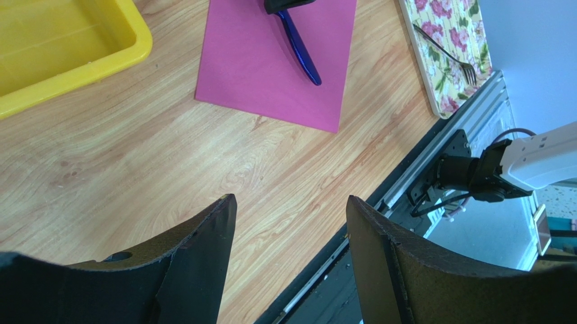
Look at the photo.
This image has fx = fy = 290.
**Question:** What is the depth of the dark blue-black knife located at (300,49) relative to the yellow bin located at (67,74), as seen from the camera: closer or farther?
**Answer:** Farther

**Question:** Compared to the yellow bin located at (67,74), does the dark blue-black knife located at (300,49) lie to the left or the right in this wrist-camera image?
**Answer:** Right

